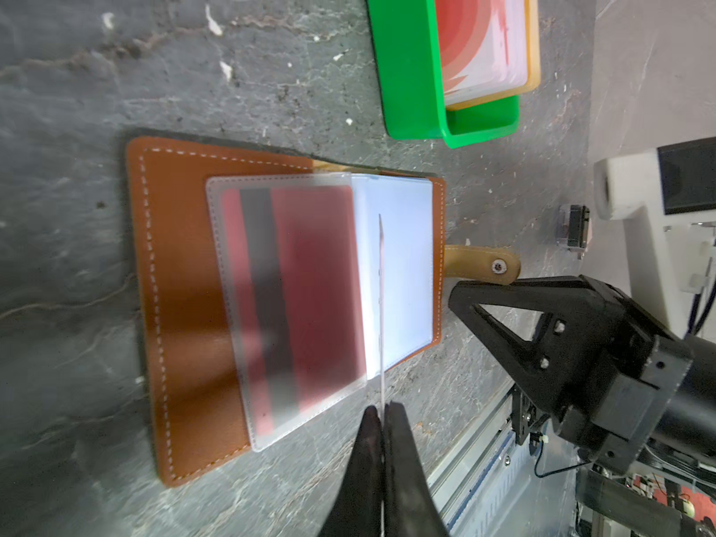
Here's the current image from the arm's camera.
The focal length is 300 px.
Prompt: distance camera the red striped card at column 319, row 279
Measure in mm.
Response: 129 millimetres.

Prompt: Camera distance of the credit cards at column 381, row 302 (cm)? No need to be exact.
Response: 16 centimetres, roughly.

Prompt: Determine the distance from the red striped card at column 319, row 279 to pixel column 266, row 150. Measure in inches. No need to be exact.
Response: Best guess: 2 inches.

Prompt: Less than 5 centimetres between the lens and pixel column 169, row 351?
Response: No

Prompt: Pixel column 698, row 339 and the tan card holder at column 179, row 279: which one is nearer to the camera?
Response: Looks like the tan card holder at column 179, row 279.

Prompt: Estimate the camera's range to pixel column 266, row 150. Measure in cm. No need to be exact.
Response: About 12 centimetres.

